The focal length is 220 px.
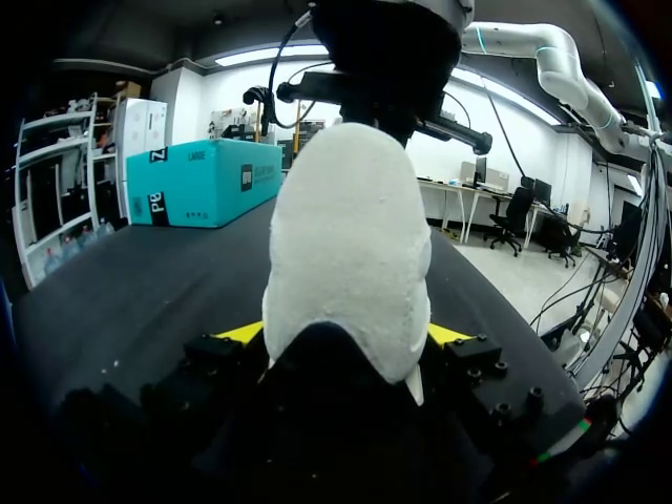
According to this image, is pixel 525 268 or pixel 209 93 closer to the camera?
pixel 525 268

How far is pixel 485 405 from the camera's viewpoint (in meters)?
0.039

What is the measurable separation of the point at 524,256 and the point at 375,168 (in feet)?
11.641

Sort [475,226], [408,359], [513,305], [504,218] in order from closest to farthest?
[408,359]
[513,305]
[504,218]
[475,226]

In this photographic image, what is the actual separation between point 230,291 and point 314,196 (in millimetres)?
162

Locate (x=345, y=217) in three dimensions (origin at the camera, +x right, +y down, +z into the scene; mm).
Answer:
(2, -9, 68)

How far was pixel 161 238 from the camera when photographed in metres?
0.287

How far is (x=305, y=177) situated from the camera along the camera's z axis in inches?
2.80

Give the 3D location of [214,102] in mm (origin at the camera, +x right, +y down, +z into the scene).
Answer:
(-2031, -2321, 2554)

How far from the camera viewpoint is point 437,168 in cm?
289.0

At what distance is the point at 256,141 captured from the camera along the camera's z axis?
7.633ft

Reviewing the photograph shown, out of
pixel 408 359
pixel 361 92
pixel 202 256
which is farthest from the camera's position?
pixel 202 256

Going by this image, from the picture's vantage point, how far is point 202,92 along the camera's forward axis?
245.8 cm

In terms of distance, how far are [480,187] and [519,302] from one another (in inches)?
75.71

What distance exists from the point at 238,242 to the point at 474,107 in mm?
3736

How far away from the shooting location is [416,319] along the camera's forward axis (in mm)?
71

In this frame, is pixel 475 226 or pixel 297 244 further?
pixel 475 226

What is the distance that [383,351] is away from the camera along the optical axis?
2.63 inches

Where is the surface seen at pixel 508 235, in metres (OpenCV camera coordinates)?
(2.540, -0.168, 2.648)

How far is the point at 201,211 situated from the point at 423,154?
3.136 meters

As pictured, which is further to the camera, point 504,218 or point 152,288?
point 504,218

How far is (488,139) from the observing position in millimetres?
105
